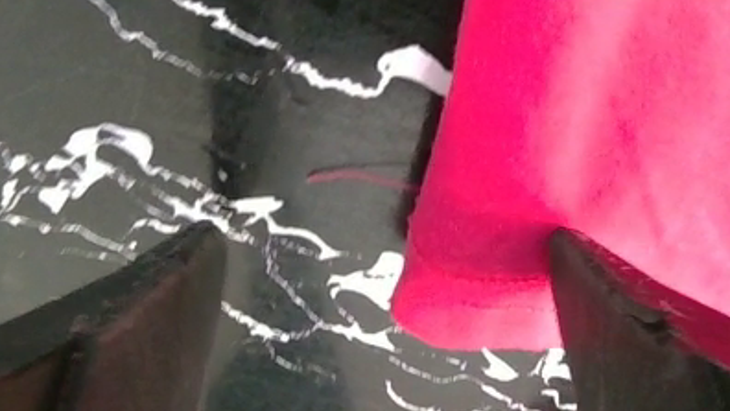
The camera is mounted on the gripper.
Need the left-right offset of the fabric at (723, 48) wrt the fingertips. In cm, please. Roughly is fine.
=> Right by 6 cm
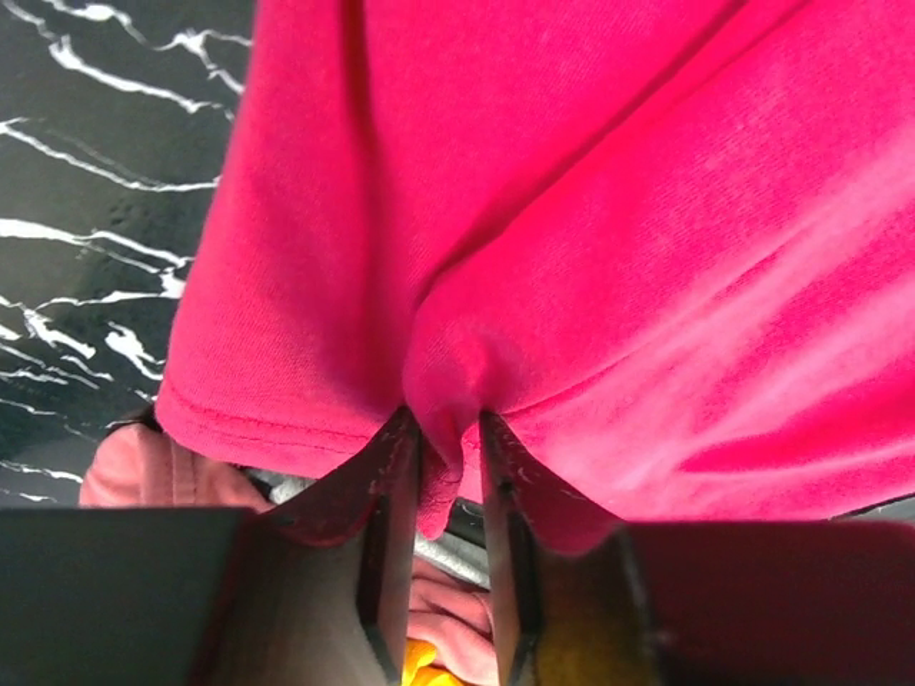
Need the left-right offset of the cloth at (615, 225) wrt the fingertips. In cm, please. Roughly is fine.
=> Right by 3 cm
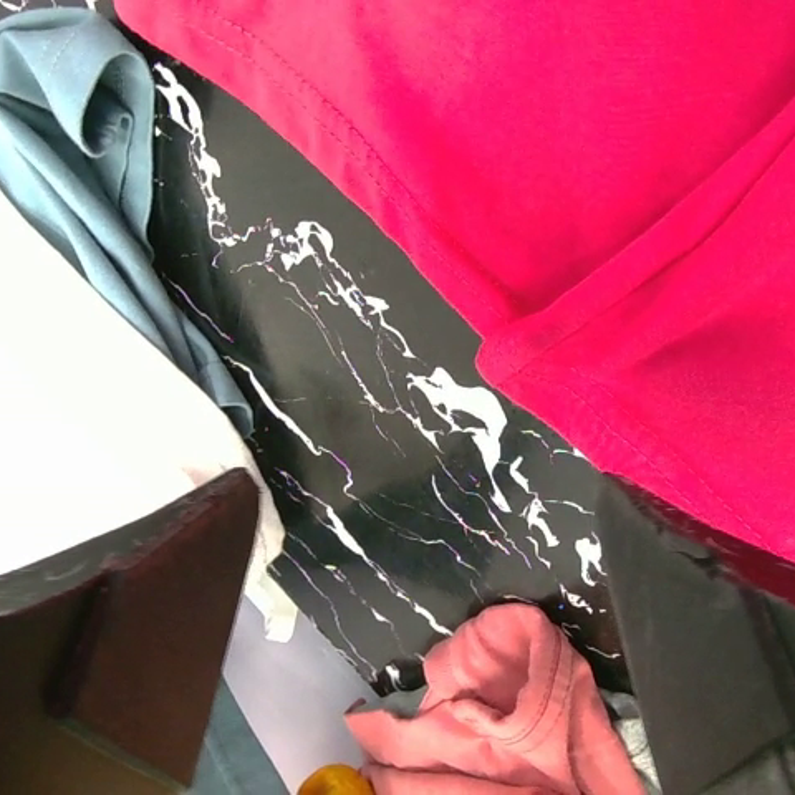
Need the left-right offset of the blue cloth at (62, 83) wrt the fingertips. In cm, please. Roughly is fine.
=> Left by 13 cm
